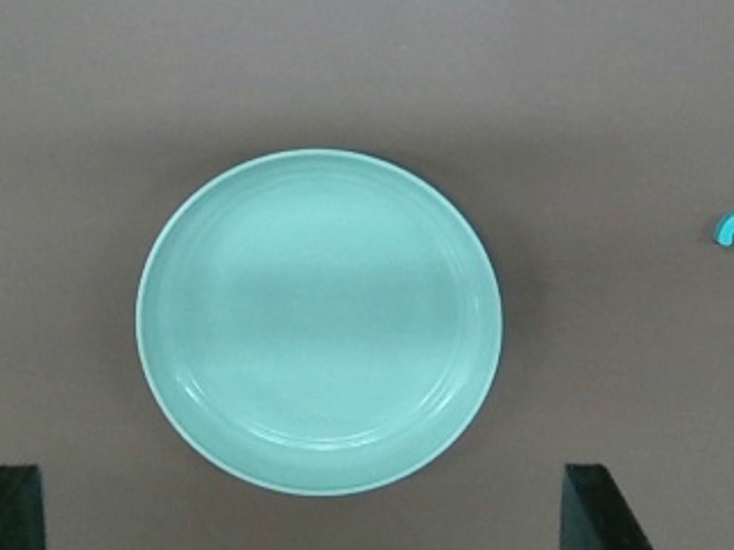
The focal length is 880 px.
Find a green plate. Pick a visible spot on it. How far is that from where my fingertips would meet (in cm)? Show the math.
Where the fingertips would meet: at (305, 484), depth ≈ 16.4 cm
Green plate: at (320, 295), depth ≈ 49.4 cm
Ahead = object depth - fingertip depth = 49.4 - 16.4 = 33.0 cm
Right of the fingertips ≈ -1.2 cm
Down from the fingertips ≈ 1.8 cm
Total distance = √(ahead² + right² + down²) = √(33.0² + (-1.2)² + 1.8²) = 33.1 cm
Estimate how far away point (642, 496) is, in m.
0.519
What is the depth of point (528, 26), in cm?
47.2
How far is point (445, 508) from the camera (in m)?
0.520
